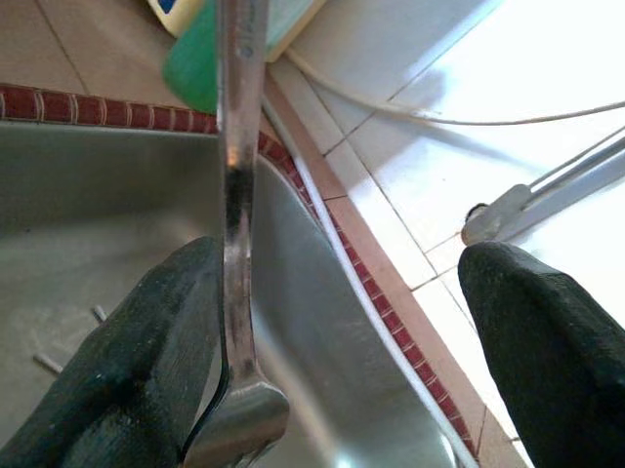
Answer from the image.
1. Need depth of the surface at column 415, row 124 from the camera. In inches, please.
That's 16.4 inches.
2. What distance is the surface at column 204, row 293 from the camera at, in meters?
It's about 0.081 meters away.
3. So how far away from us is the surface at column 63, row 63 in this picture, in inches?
About 9.8 inches from the camera.
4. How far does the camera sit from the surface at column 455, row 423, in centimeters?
The camera is 36.1 centimeters from the surface at column 455, row 423.
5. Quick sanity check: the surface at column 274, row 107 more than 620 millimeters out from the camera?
no
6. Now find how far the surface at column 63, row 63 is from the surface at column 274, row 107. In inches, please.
About 9.0 inches apart.
